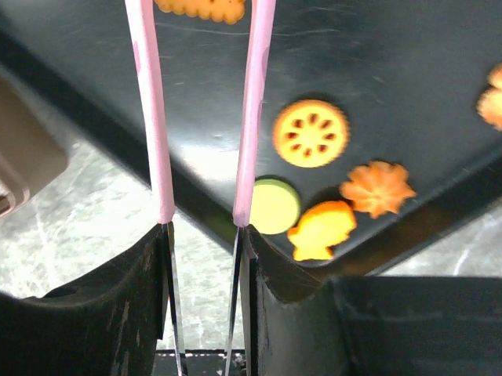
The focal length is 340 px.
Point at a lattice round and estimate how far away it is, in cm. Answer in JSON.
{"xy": [310, 134], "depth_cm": 21.5}
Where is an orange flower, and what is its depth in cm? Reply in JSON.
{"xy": [376, 188], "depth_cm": 22.1}
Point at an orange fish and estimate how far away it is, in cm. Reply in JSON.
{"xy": [322, 231], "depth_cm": 23.8}
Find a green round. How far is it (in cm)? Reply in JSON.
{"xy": [274, 205], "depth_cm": 24.6}
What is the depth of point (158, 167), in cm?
12.0
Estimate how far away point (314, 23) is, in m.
0.19
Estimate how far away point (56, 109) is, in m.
0.22
